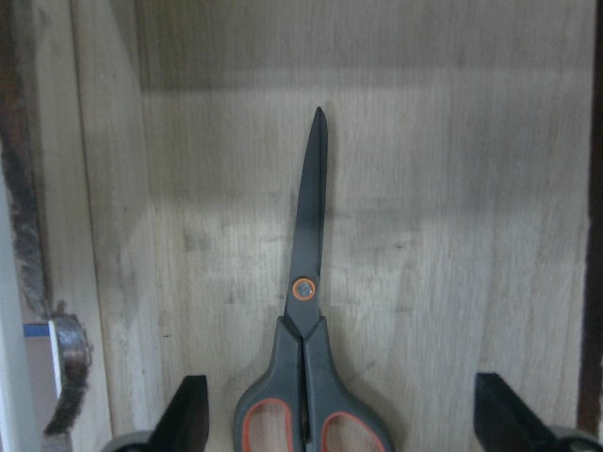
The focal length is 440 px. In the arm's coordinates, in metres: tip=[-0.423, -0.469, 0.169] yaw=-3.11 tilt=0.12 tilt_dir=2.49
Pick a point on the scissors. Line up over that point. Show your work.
Scissors: at (300, 380)
Spot straight below the gripper: (321, 333)
Error right in the image: about -0.011 m
Error up in the image: about -0.024 m
Image right, in the arm's axes = (cos(yaw), sin(yaw)) = (cos(-3.11), sin(-3.11)) = (-1.000, -0.032)
Image up, in the arm's axes = (-sin(yaw), cos(yaw)) = (0.032, -1.000)
Move = error right * image right + error up * image up = -0.011 * (-1.000, -0.032) + (-0.024) * (0.032, -1.000) = (0.010, 0.024) m
Goal = tip + move = (-0.423, -0.469) + (0.010, 0.024) = (-0.413, -0.445) m
Distance to move = sqrt(0.010^2 + 0.024^2) = 0.026 m
Already lined up (within 0.02 m)? 0.026 >= 0.02, so no
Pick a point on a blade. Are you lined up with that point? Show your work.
Blade: at (306, 254)
Spot straight below the gripper: (321, 333)
Error right in the image: about -0.007 m
Error up in the image: about 0.037 m
Image right, in the arm's axes = (cos(yaw), sin(yaw)) = (cos(-3.11), sin(-3.11)) = (-1.000, -0.032)
Image up, in the arm's axes = (-sin(yaw), cos(yaw)) = (0.032, -1.000)
Move = error right * image right + error up * image up = -0.007 * (-1.000, -0.032) + 0.037 * (0.032, -1.000) = (0.008, -0.037) m
Goal = tip + move = (-0.423, -0.469) + (0.008, -0.037) = (-0.415, -0.506) m
Distance to move = sqrt(0.008^2 + (-0.037)^2) = 0.038 m
Lined up (within 0.02 m)? 0.038 >= 0.02, so no
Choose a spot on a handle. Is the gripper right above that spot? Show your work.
Handle: at (332, 400)
Spot straight below the gripper: (321, 333)
Error right in the image: about 0.005 m
Error up in the image: about -0.034 m
Image right, in the arm's axes = (cos(yaw), sin(yaw)) = (cos(-3.11), sin(-3.11)) = (-1.000, -0.032)
Image up, in the arm's axes = (-sin(yaw), cos(yaw)) = (0.032, -1.000)
Move = error right * image right + error up * image up = 0.005 * (-1.000, -0.032) + (-0.034) * (0.032, -1.000) = (-0.006, 0.034) m
Goal = tip + move = (-0.423, -0.469) + (-0.006, 0.034) = (-0.429, -0.435) m
Distance to move = sqrt((-0.006)^2 + 0.034^2) = 0.035 m
Lined up (within 0.02 m)? 0.035 >= 0.02, so no
